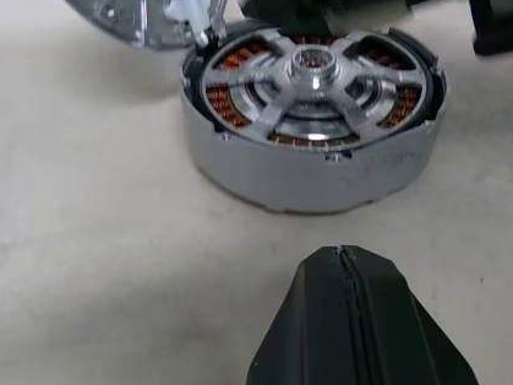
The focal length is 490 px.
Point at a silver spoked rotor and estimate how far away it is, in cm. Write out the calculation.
Position in the image: (278, 90)
Opposite edges: (200, 87), (430, 93)
Size in the image = sqrt((430 - 200)^2 + (93 - 87)^2) = 230 px
Actual size: about 8.0 cm
Distance = focal length * actual size / size in the image = 490 * 8.0 / 230 = 17.0 cm
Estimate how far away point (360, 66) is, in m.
0.179
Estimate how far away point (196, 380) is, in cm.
12.4
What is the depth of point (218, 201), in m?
0.168
